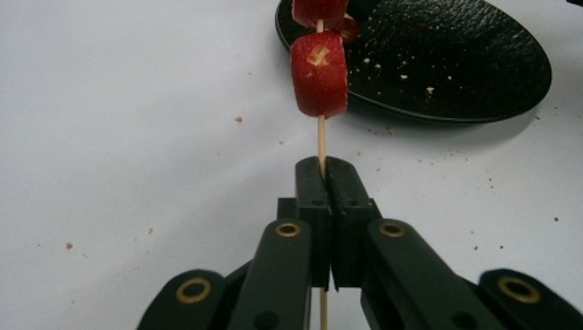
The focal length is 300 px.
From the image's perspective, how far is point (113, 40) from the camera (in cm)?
22.9

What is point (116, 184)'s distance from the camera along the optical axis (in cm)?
15.4

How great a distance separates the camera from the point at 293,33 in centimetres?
21.8

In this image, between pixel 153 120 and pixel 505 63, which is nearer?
pixel 153 120

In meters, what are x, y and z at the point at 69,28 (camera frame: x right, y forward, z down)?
(-0.177, 0.235, -0.109)

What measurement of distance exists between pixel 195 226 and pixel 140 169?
0.155ft

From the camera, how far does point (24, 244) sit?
0.132 meters

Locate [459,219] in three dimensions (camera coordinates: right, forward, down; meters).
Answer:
(0.089, 0.157, 0.029)

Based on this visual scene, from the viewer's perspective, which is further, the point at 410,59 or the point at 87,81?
the point at 410,59

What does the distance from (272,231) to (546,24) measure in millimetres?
389

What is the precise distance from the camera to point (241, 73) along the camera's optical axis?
0.216 m

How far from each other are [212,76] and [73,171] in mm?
105

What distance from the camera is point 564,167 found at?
0.186m

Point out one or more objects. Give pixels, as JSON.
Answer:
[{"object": "thin wooden skewer", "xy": [319, 140]}]

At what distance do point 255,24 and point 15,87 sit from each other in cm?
17.7

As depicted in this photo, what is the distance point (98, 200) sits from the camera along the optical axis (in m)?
0.147

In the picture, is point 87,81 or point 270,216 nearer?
point 270,216

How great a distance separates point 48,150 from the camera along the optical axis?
6.43 inches
